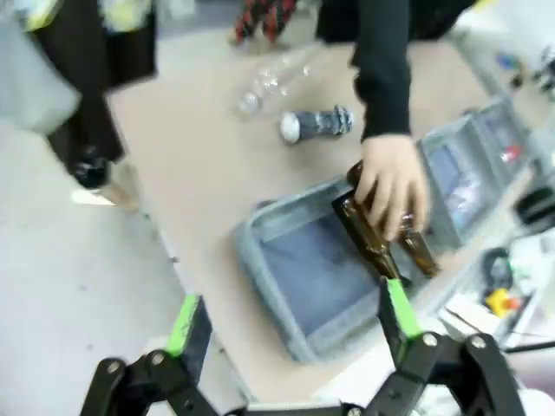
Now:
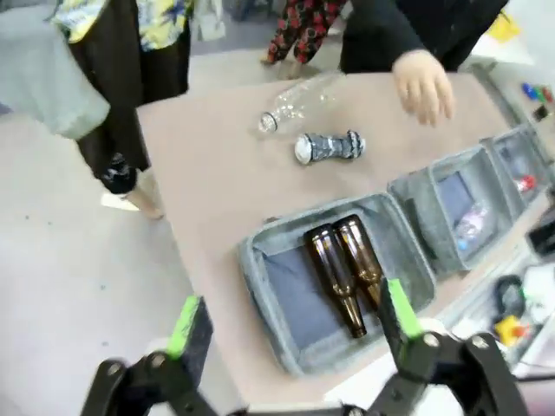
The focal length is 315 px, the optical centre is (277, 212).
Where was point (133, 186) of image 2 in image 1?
[107, 180]
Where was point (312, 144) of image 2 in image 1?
[300, 121]
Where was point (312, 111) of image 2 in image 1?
[295, 87]
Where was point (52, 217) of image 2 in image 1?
[27, 219]
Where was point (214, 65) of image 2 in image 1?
[182, 48]
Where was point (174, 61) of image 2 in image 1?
[146, 43]
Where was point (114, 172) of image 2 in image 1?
[88, 167]
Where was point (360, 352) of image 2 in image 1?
[369, 333]
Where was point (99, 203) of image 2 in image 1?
[72, 200]
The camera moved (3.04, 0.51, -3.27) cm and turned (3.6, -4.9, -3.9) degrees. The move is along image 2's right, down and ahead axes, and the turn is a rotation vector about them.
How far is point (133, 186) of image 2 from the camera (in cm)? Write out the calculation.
In image 1: (107, 180)
Lens distortion: too large to triangulate
Depth by eye ≈ 113.5 cm
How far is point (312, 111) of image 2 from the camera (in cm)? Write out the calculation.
In image 1: (295, 87)
Lens distortion: too large to triangulate
Depth by eye ≈ 65.2 cm
